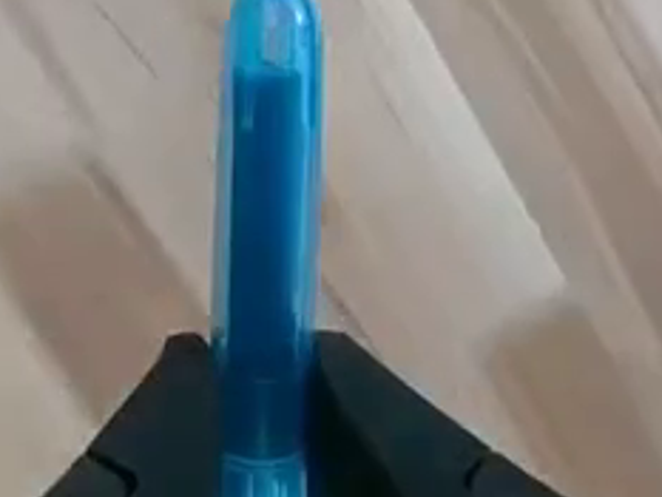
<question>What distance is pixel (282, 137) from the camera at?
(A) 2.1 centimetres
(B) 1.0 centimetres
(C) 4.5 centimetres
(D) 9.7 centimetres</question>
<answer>(D) 9.7 centimetres</answer>
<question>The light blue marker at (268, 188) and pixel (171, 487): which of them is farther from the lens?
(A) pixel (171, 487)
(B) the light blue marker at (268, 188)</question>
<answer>(B) the light blue marker at (268, 188)</answer>
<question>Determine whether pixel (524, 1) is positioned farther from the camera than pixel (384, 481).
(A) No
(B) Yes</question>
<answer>(B) Yes</answer>
